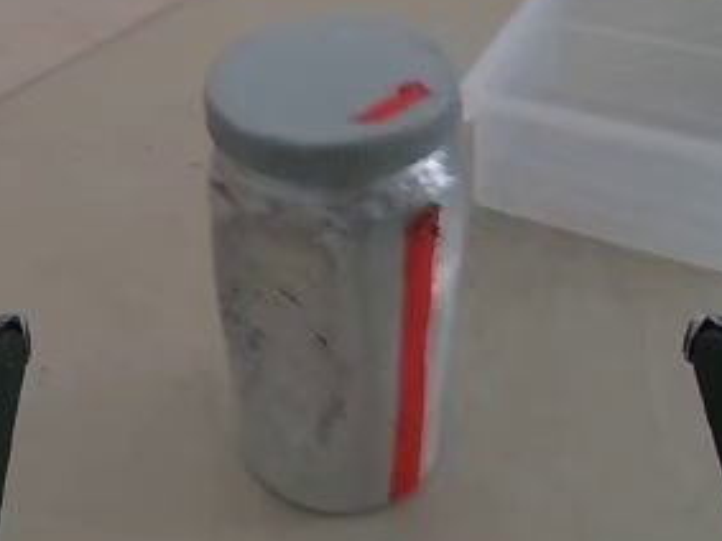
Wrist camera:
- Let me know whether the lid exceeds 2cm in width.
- yes
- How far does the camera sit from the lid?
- 19.4cm
